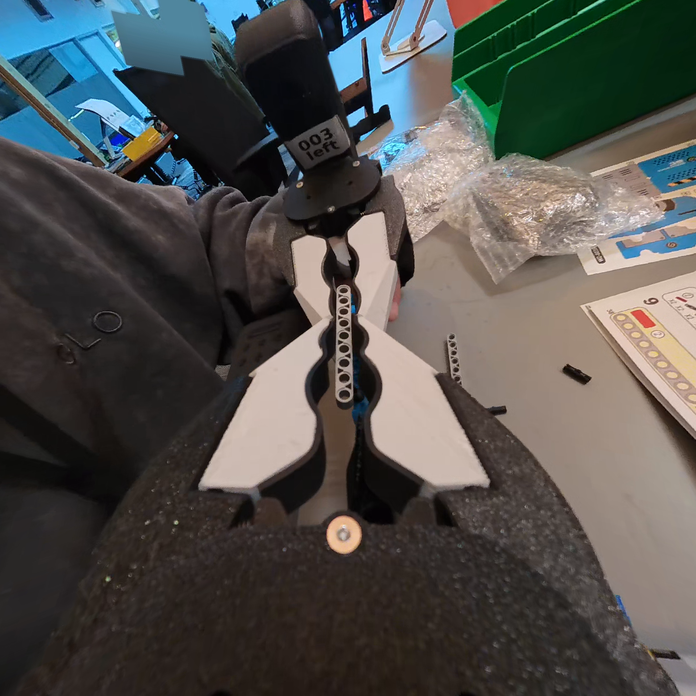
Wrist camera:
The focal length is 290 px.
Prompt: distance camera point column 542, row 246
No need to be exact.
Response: around 23 cm

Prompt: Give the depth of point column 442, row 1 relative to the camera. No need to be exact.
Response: around 86 cm

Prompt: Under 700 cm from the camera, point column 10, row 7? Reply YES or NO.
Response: YES

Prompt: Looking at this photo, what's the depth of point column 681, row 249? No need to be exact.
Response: around 21 cm

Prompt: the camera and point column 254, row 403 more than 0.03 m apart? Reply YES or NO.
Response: YES

